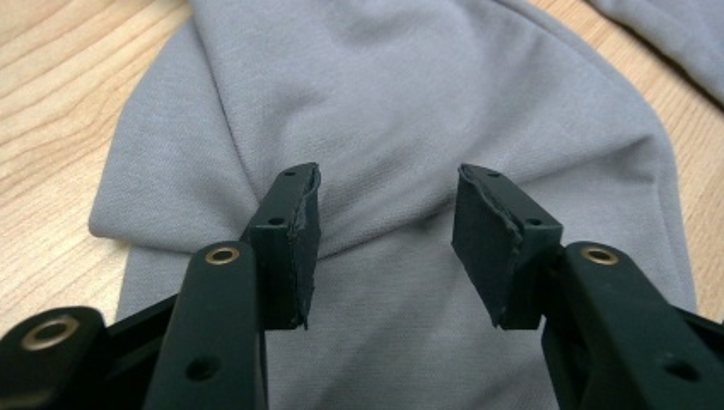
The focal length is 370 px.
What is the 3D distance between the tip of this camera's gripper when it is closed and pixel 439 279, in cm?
5.3

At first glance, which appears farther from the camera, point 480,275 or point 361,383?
point 361,383

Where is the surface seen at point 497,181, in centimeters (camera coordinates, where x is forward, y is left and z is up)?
(9.8, -3.7, 0.6)

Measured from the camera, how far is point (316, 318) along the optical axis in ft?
0.478

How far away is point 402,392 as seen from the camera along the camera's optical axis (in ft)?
0.456

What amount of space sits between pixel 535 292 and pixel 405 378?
7.7 centimetres

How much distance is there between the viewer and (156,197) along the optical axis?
13.9cm

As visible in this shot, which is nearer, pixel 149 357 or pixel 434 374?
pixel 149 357

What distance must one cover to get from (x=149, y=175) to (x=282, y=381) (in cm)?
9.3

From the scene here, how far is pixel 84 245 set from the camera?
0.143 meters

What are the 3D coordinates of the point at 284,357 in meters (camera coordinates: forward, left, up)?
(0.139, 0.029, -0.058)

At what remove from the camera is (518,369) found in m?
0.146

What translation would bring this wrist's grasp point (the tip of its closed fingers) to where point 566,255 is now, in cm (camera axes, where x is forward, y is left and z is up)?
(-3.8, -3.1, -0.4)

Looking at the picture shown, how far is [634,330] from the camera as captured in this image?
0.056 metres

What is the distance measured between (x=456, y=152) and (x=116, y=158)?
0.454ft

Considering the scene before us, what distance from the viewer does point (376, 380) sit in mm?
139

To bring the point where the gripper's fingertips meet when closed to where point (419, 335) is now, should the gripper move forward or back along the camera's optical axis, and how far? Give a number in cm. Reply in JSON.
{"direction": "forward", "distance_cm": 3.2}

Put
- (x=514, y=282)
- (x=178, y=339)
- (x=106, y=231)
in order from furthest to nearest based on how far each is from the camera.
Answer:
(x=106, y=231)
(x=514, y=282)
(x=178, y=339)

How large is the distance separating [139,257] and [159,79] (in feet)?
0.251

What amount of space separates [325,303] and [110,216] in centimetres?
8.7

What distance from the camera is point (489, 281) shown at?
91 millimetres

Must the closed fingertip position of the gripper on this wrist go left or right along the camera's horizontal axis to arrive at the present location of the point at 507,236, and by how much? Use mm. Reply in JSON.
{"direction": "right", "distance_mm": 22}

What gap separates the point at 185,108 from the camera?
0.154m

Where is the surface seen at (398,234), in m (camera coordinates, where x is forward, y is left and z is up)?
(0.159, -0.016, -0.013)

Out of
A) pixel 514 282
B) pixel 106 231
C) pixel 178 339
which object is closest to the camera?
pixel 178 339

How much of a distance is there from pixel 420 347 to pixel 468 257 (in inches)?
2.26

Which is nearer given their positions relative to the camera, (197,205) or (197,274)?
(197,274)
